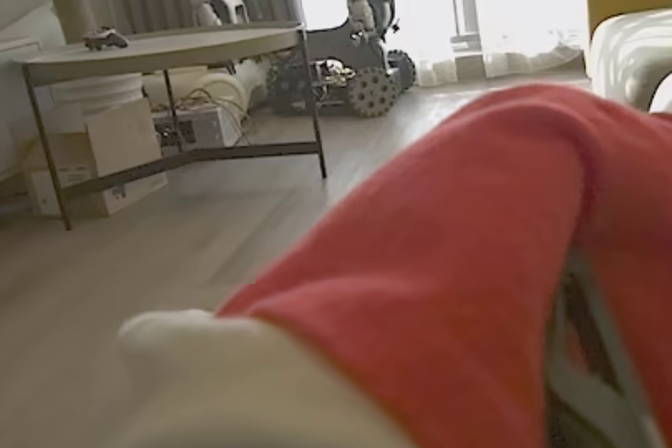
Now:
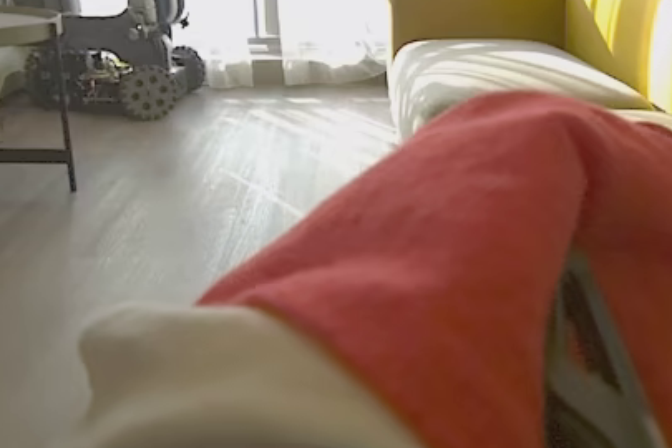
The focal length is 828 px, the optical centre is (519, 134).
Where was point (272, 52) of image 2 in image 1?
[473, 48]
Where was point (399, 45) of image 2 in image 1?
[596, 23]
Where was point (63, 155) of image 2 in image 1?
[315, 146]
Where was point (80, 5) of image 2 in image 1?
[306, 21]
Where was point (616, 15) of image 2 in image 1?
out of view
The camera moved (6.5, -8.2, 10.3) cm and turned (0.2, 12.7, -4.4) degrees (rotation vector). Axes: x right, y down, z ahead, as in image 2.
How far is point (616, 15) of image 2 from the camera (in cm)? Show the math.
Same point in image 1: out of view, so can't triangulate
Depth ~ 224.9 cm
